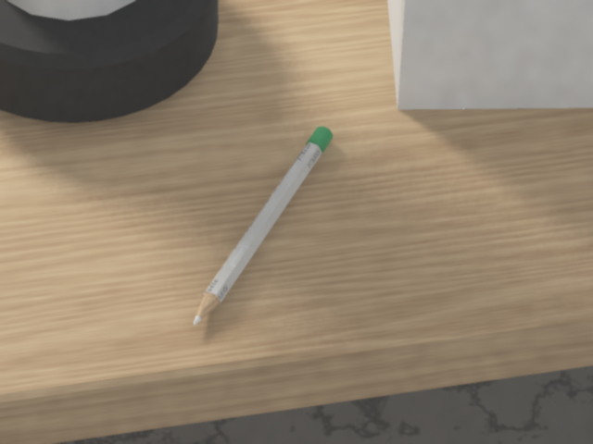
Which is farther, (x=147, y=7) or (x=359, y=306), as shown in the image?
(x=147, y=7)

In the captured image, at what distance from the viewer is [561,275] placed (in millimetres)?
794

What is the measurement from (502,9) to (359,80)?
7.2 cm

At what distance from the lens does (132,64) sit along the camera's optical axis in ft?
2.700

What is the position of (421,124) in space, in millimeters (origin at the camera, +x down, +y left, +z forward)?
(-37, -47, 845)

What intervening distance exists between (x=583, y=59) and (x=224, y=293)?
166 millimetres

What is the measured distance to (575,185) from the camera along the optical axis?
824mm

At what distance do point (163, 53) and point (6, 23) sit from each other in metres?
0.059

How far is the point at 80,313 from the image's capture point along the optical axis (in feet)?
2.551

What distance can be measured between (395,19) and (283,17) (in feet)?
0.170

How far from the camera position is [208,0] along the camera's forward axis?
844mm

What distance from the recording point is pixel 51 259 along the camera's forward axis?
2.606 ft

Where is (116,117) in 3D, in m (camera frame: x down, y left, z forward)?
(-0.039, 0.067, 0.839)

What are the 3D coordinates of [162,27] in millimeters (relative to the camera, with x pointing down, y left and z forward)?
(-72, 49, 828)

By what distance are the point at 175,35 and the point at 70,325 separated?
0.404 feet

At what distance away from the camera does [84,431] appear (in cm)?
77.2

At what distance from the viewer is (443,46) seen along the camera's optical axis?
2.715 ft

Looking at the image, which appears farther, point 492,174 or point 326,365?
point 492,174

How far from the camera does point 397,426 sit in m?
1.731

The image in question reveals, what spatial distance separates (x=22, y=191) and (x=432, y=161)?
15.1 centimetres
